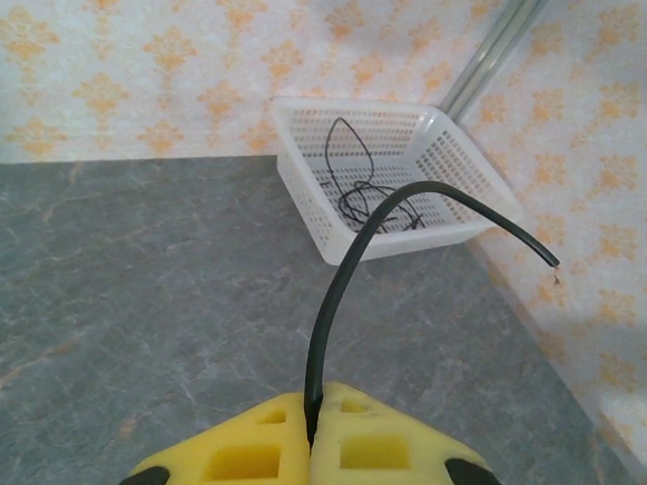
From where the picture was taken, point (175, 392) is about 42 centimetres away.
The estimated depth of point (301, 307) from the camera is 54 centimetres.
The range from the camera to point (535, 451) is 53 centimetres.
The depth of point (236, 25) exceeds that of point (79, 439) by 14 centimetres.
Relative to the camera, point (164, 127) sits at a depth of 57 centimetres.
The camera depth at point (287, 276) is 56 centimetres.
